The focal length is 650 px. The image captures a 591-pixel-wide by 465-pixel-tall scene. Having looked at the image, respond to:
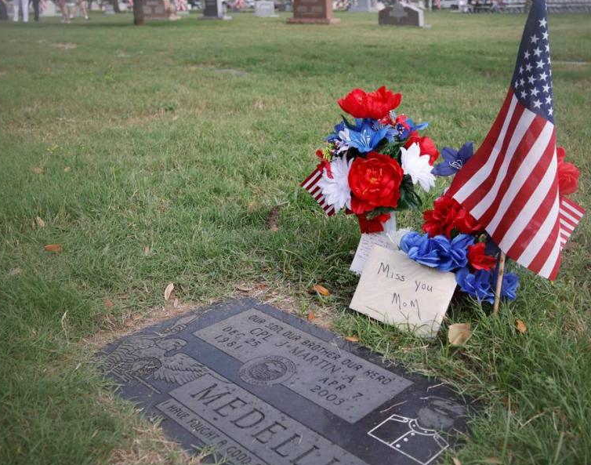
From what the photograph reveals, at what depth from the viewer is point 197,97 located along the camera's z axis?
279 inches

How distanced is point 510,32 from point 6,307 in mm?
17658

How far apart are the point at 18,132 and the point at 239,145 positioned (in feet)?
6.72

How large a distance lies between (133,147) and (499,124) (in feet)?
10.4

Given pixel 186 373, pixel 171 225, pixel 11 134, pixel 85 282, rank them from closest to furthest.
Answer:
pixel 186 373 → pixel 85 282 → pixel 171 225 → pixel 11 134

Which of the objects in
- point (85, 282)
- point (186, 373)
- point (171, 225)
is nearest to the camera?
point (186, 373)

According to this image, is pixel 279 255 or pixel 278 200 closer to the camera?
pixel 279 255

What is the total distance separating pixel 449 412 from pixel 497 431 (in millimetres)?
190

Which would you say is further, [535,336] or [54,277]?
[54,277]

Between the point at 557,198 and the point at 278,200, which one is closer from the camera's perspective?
the point at 557,198

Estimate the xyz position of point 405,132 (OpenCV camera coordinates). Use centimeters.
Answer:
(48, -44, 285)

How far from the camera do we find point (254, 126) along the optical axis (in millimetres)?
5628

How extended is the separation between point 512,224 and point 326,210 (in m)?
0.87

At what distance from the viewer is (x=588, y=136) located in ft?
16.9

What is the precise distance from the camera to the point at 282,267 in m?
3.11

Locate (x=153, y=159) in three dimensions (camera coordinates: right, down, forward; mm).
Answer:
(-1016, -521, 4572)

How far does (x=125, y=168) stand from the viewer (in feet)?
14.4

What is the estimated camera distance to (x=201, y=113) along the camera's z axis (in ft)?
20.6

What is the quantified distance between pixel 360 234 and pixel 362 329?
749mm

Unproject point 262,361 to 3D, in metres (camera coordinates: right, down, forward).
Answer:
(-0.12, 0.47, 2.38)

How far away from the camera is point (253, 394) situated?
217cm

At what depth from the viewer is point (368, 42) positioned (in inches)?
562

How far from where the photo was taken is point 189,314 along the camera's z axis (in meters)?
2.72
